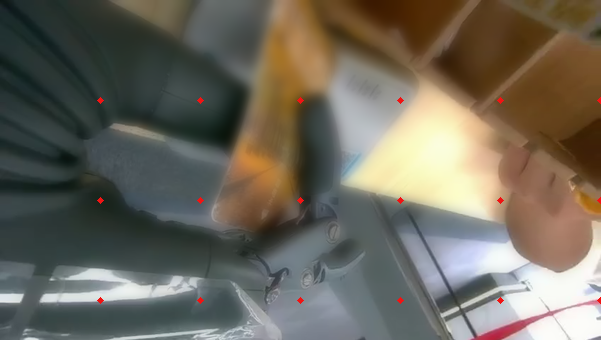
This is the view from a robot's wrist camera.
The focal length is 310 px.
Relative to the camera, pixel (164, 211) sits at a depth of 55.2 in.
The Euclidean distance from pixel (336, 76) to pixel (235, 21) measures 2.3 in.
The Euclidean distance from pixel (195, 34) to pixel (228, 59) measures 0.7 in.
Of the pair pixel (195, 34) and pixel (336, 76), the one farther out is pixel (336, 76).
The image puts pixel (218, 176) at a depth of 53.2 in.
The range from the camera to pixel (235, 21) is 5.7 in.
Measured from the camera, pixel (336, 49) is 6.3 in away.
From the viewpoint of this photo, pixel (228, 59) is 5.9 in away.
